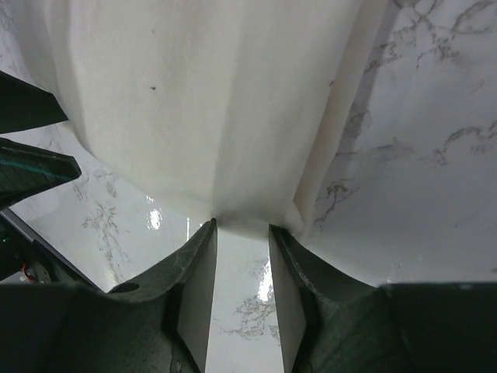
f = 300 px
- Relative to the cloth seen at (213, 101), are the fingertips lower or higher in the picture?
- Lower
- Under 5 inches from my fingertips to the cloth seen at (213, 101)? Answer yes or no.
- Yes
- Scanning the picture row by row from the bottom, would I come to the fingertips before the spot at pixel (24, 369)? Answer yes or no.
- No
